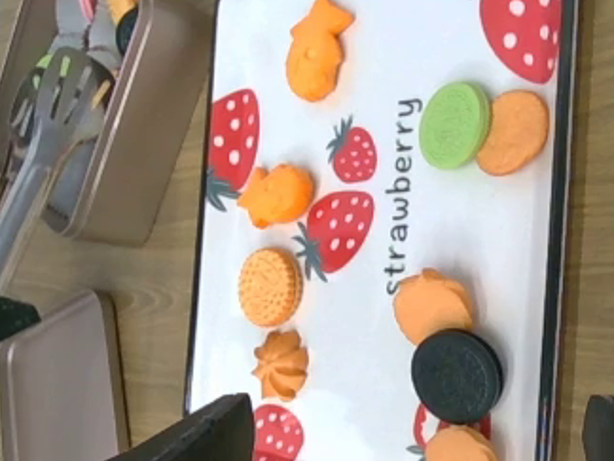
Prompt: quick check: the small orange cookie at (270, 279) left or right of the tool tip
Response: Left

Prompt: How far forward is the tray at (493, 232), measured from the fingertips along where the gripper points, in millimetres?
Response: About 173mm

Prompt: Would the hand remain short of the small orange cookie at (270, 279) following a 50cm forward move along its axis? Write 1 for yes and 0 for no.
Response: 0

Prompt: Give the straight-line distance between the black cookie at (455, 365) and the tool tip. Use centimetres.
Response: About 20.2cm

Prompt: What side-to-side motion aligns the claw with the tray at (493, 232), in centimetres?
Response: Right: 3.7cm

